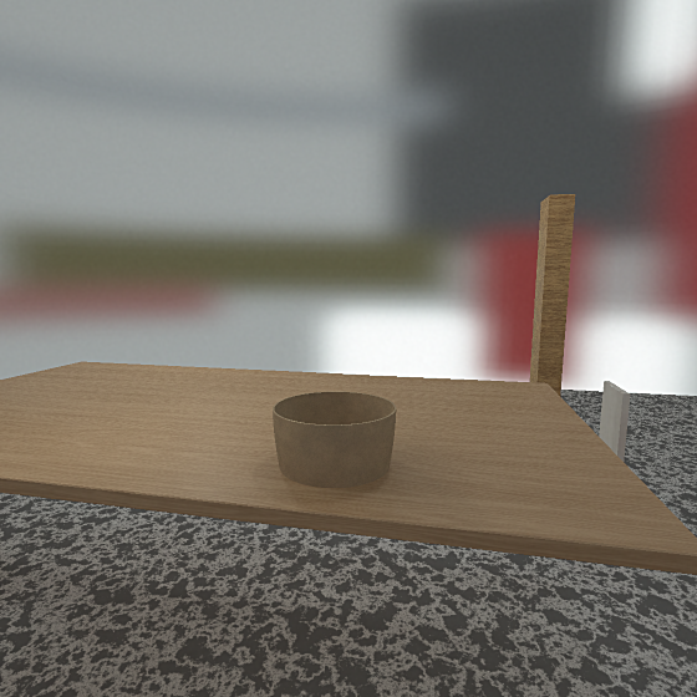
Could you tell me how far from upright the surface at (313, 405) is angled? 3 deg.
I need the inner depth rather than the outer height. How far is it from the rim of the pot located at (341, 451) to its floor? 112 mm.
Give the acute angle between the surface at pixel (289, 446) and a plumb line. 5 deg.
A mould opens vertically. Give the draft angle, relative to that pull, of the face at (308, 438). 3 deg.
